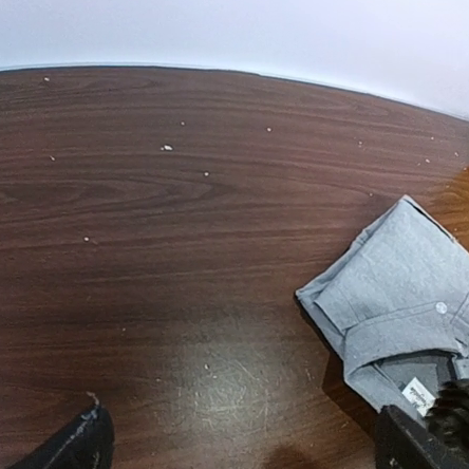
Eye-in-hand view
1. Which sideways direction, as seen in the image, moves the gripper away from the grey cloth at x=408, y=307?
Left.
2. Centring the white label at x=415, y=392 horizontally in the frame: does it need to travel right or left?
Left.
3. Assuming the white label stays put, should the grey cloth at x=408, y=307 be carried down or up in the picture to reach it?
Down.
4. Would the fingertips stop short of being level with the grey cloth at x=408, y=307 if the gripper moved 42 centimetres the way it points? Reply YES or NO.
NO.
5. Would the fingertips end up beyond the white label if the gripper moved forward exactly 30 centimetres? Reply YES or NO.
YES.
